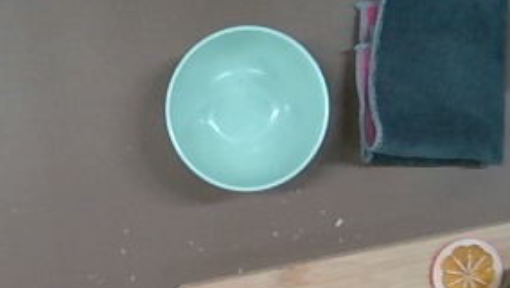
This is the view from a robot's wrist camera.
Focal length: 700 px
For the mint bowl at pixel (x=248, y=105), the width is 119 millimetres.
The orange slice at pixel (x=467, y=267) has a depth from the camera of 554 millimetres.
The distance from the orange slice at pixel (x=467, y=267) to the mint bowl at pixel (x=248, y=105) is 218 millimetres.
